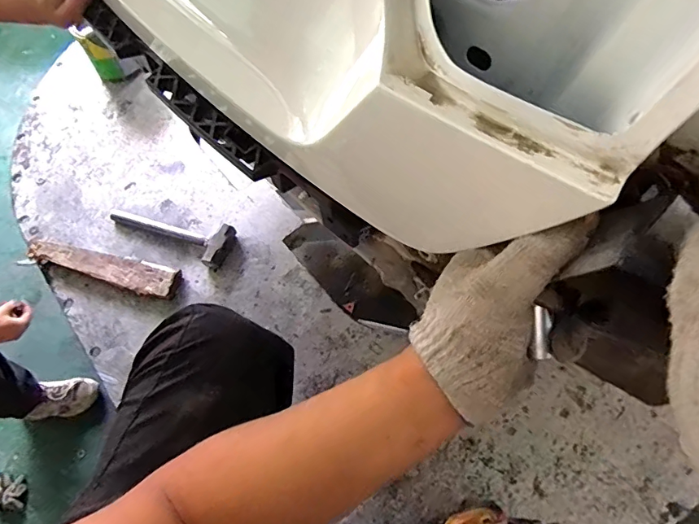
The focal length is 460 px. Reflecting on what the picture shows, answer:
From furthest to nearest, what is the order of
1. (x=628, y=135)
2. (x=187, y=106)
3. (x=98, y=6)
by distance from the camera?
1. (x=98, y=6)
2. (x=187, y=106)
3. (x=628, y=135)

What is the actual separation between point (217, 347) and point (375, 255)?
1.049 ft

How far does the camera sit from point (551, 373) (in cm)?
95.1

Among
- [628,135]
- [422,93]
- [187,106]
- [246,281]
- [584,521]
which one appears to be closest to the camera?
[628,135]

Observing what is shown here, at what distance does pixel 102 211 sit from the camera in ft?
3.725

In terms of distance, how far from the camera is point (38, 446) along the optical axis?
1399 mm

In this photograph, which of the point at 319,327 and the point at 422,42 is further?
the point at 319,327

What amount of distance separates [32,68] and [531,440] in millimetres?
2683

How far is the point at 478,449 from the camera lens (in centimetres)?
88.5

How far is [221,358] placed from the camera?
17.82 inches

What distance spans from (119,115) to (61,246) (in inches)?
17.66

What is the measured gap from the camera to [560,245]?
0.816ft

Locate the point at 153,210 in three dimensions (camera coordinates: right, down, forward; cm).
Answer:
(-50.2, -13.2, 114.7)

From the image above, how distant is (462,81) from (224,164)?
1.067 metres

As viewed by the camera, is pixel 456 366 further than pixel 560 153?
Yes

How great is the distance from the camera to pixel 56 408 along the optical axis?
1397 mm

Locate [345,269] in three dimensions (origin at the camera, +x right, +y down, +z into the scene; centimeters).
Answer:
(-1.7, 2.7, 161.3)

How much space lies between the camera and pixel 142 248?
109.3cm

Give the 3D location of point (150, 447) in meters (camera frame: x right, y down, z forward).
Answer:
(-0.186, 0.173, 0.420)

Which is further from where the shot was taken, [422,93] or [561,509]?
[561,509]

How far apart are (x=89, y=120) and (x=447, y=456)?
1.289 m

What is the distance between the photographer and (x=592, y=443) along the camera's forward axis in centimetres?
88.8

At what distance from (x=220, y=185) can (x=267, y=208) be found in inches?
6.07
